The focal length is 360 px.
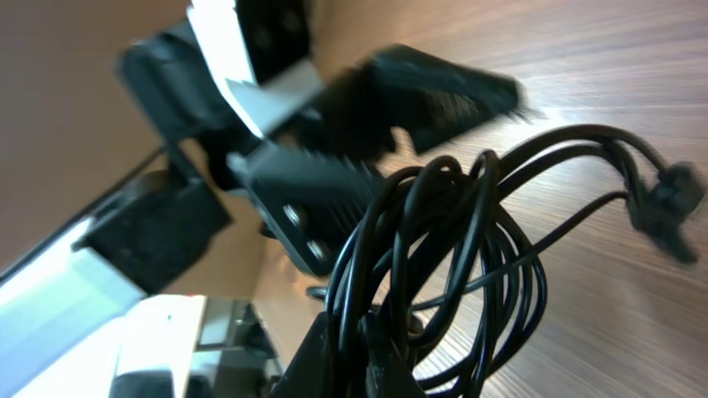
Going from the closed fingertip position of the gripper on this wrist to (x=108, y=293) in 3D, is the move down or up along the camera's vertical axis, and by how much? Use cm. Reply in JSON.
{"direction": "down", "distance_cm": 2.4}

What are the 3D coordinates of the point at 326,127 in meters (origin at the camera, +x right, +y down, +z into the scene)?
(-0.012, -0.035, 0.178)

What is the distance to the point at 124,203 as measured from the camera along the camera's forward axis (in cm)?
20.9

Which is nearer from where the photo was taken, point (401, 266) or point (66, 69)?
point (401, 266)

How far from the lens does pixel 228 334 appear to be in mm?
2458

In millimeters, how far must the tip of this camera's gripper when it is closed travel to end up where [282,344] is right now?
680

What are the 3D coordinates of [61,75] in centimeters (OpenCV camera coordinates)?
(-53.2, -22.5, 65.4)

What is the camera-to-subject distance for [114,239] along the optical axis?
21.0cm

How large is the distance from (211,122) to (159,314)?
250.5 centimetres

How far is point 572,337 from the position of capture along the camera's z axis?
267 millimetres

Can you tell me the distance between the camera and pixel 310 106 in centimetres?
17.3

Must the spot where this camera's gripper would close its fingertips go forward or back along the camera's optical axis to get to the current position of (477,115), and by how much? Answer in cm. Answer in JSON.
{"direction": "forward", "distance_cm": 8.0}

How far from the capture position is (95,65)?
67.1 centimetres

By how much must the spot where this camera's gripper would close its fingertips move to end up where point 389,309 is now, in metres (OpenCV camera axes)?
(0.010, -0.006, -0.001)

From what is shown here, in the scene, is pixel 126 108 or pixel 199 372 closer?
pixel 126 108

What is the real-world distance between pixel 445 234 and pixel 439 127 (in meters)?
0.104

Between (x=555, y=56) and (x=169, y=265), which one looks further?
(x=555, y=56)

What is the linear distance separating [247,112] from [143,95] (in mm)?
84

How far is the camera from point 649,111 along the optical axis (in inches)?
9.79

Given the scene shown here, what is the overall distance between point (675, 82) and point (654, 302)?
147mm

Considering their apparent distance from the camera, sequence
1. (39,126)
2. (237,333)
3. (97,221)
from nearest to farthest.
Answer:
(97,221), (39,126), (237,333)

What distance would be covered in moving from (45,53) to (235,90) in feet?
2.337

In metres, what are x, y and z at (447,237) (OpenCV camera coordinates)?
(0.028, 0.011, 0.105)

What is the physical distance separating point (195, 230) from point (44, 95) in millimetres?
661

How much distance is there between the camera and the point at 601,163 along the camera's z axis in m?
0.269

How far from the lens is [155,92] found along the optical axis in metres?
0.203

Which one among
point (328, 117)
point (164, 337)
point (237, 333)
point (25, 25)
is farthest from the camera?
point (237, 333)
